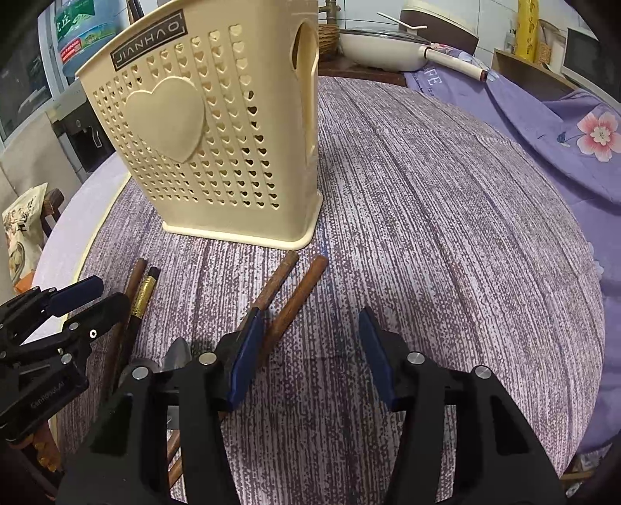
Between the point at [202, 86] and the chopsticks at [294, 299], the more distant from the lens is the chopsticks at [294, 299].
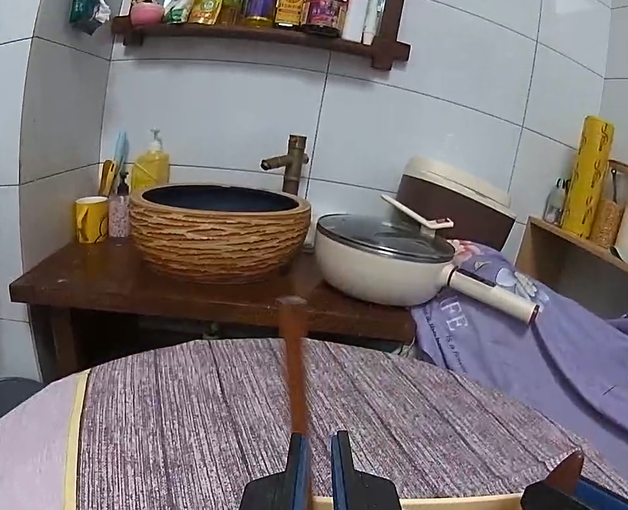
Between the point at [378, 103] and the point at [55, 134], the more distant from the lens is the point at [378, 103].
